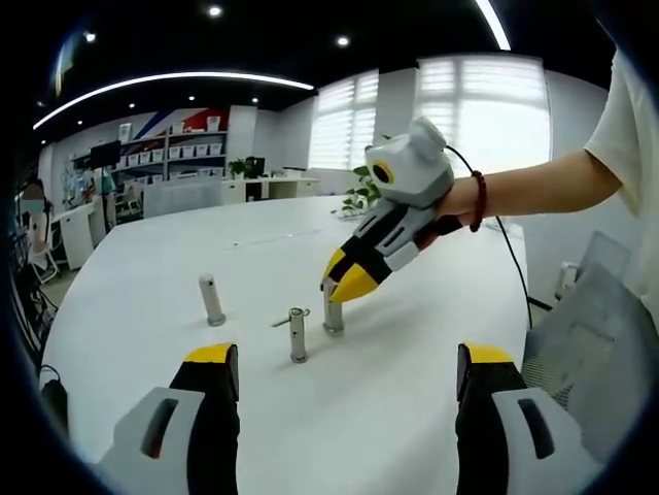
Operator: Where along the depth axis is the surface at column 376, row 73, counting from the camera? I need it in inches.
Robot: 101.1 in
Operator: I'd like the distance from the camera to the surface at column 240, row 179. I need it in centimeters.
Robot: 289.0 cm
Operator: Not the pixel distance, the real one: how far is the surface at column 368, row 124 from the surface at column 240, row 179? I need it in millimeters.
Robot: 2117 mm
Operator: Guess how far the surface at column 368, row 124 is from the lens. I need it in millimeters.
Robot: 2924 mm
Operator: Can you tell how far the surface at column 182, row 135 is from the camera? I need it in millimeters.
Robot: 3262 mm
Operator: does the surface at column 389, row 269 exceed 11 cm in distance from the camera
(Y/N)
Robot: Y
